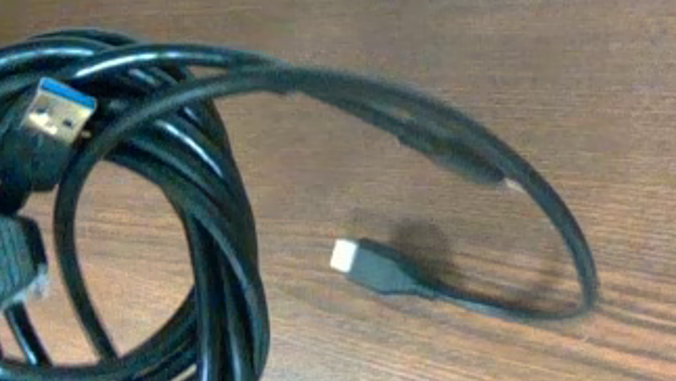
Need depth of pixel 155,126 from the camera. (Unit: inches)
6.2 in.

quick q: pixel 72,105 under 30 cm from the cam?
Yep.

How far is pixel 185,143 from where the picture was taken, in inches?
6.3 in.

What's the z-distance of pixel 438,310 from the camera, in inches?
11.9 in.

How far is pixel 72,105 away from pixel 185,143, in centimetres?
2.6 cm.

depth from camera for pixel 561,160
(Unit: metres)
0.286 m.

